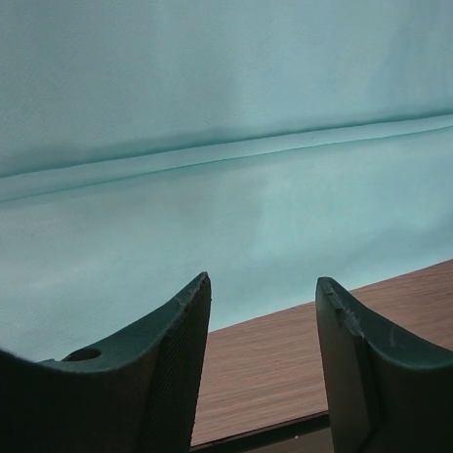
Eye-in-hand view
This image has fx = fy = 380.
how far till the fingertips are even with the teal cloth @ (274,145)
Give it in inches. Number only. 3.2
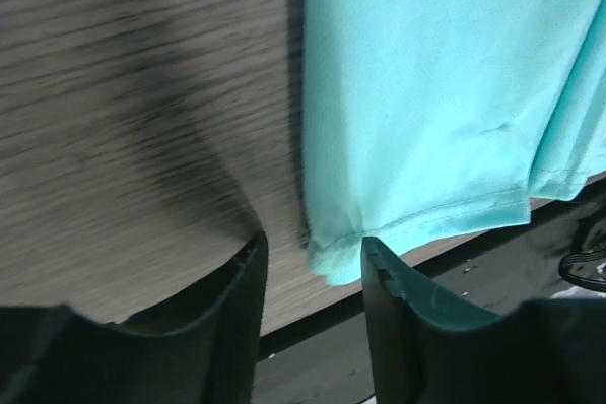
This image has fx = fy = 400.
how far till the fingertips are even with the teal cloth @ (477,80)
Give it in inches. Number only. 1.7
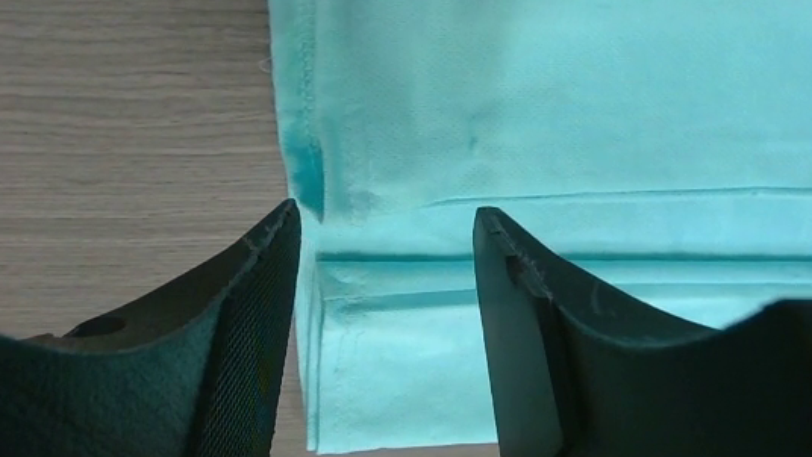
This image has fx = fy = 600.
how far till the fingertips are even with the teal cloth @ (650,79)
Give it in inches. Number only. 2.2
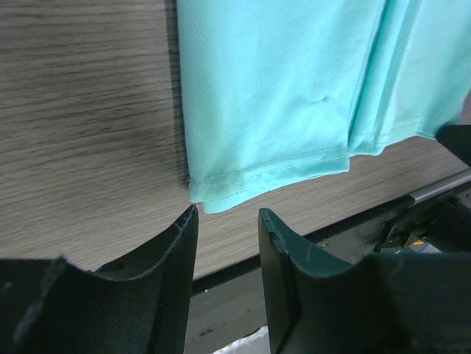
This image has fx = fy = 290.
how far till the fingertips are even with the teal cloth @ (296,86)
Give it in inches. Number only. 2.3
